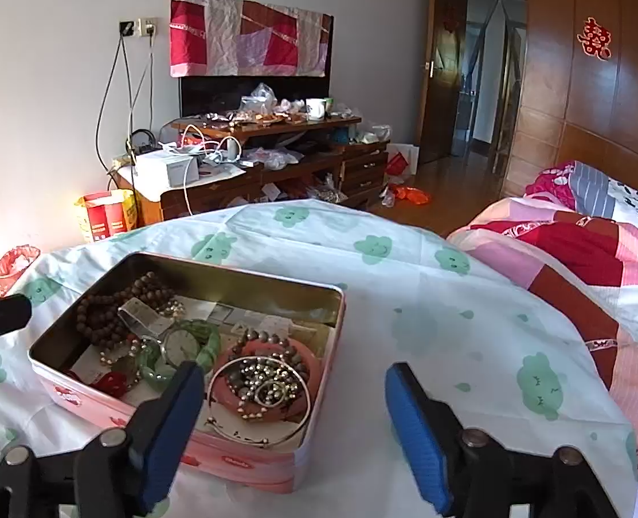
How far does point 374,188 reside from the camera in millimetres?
2108

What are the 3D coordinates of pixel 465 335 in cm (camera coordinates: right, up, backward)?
(13.4, -6.8, -29.5)

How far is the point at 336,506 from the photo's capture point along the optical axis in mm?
163

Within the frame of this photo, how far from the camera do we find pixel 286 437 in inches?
7.87

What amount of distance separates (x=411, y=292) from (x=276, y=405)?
0.193 meters

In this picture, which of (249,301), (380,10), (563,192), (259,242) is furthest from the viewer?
(380,10)

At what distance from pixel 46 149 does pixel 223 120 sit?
0.768 m

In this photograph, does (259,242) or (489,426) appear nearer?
(489,426)

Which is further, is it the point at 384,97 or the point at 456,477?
the point at 384,97

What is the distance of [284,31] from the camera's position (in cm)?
145.9

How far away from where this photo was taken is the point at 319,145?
1758mm

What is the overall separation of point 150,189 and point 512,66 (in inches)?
171.38

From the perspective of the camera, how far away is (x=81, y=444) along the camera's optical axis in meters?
0.168

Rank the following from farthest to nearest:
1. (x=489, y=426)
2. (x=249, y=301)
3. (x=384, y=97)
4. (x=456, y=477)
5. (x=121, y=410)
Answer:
(x=384, y=97), (x=249, y=301), (x=489, y=426), (x=121, y=410), (x=456, y=477)

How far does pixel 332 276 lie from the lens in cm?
36.5

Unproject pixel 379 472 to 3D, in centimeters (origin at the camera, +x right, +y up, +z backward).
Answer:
(4.0, -12.9, -18.4)

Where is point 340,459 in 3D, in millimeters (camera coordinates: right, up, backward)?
(15, -123, -191)

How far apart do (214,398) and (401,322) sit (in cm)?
17.6

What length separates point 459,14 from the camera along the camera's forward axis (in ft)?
8.944

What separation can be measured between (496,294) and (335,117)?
1524 mm

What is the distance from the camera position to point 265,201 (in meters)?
1.538

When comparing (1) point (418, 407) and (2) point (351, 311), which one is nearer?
(1) point (418, 407)

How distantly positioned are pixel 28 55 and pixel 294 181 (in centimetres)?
134.8
